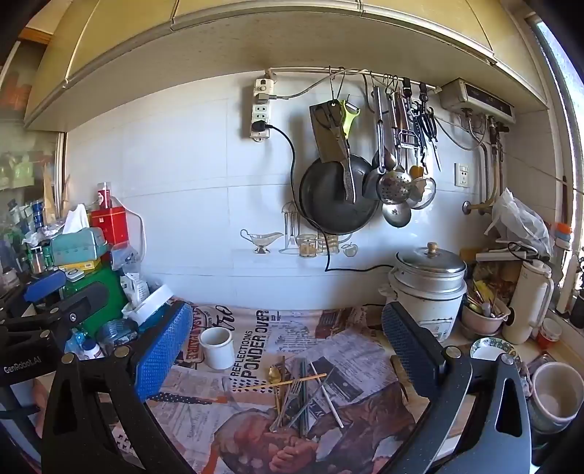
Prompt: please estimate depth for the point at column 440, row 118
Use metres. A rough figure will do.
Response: 0.56 metres.

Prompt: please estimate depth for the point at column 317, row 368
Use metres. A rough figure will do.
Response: 0.54 metres.

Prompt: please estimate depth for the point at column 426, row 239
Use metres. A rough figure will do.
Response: 0.69 metres.

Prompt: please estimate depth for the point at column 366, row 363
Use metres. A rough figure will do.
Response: 0.53 metres.

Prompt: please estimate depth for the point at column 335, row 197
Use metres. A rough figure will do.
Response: 0.59 metres.

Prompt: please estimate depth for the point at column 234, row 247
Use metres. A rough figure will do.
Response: 0.72 metres.

